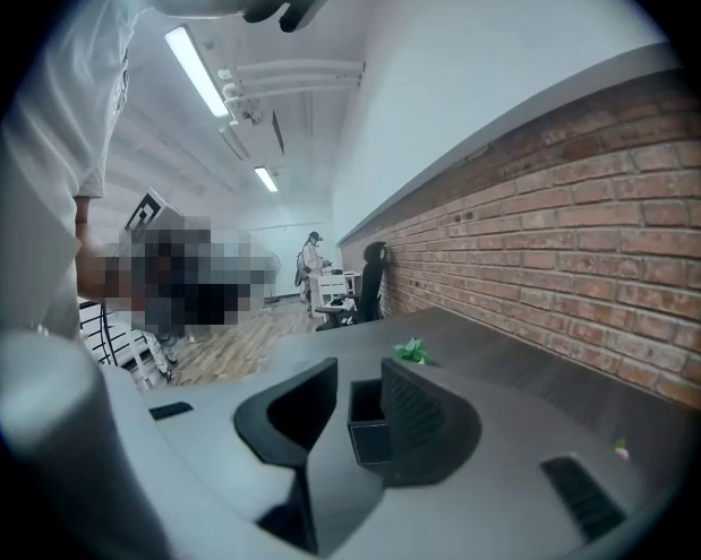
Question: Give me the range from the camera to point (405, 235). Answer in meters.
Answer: ~1.17 m

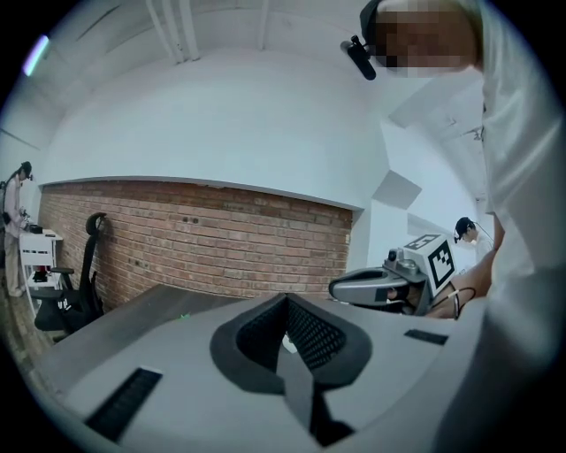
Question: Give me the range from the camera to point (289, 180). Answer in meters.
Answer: ~0.72 m

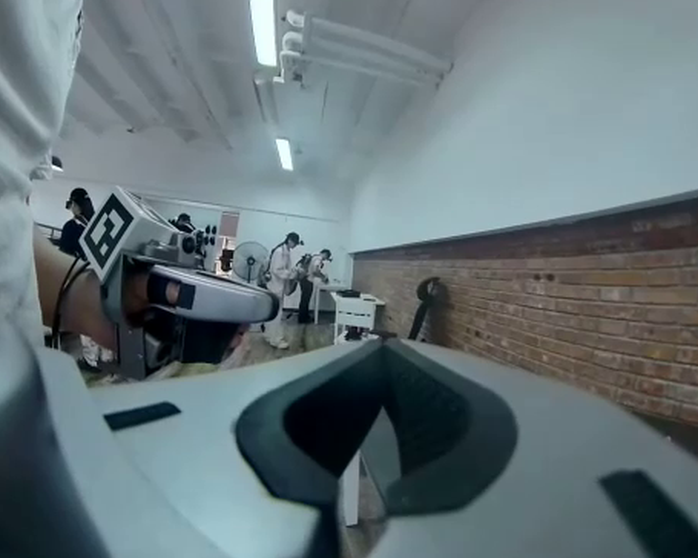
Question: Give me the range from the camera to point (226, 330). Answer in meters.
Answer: ~0.22 m

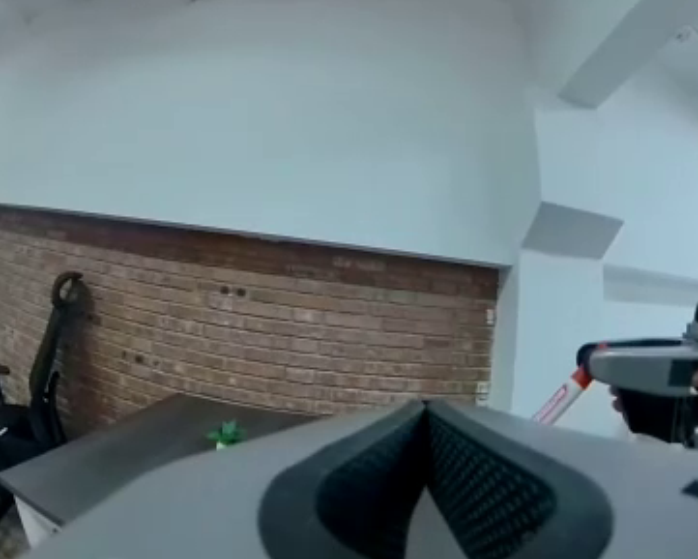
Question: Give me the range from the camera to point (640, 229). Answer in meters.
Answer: ~0.98 m

